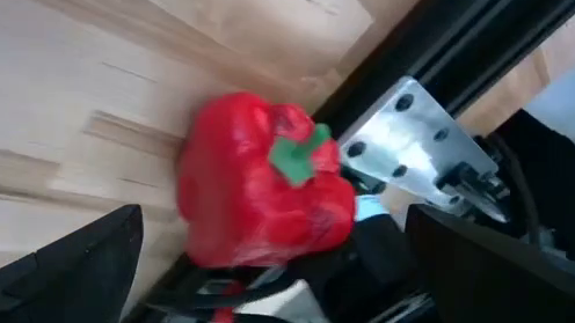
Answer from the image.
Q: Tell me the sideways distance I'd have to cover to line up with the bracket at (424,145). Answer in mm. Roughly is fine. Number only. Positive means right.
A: 90
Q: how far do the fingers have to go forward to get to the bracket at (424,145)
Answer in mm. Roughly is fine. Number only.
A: 110
